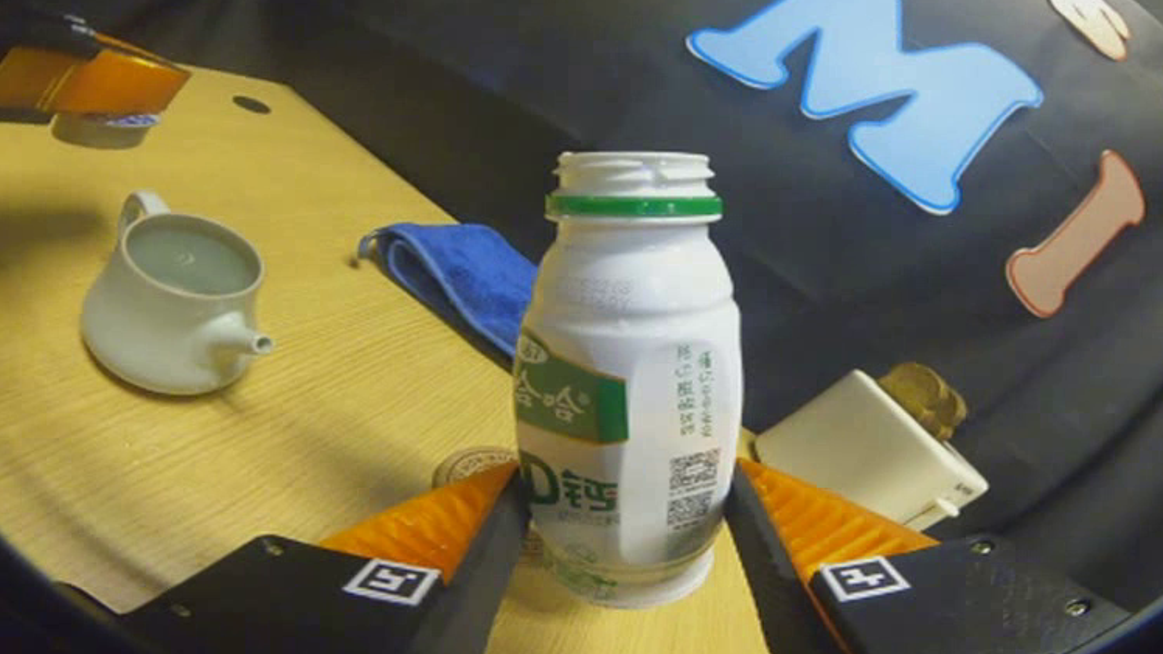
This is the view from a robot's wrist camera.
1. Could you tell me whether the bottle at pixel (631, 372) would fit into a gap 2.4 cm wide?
No
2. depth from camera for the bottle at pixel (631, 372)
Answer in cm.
Somewhere near 9.8 cm.
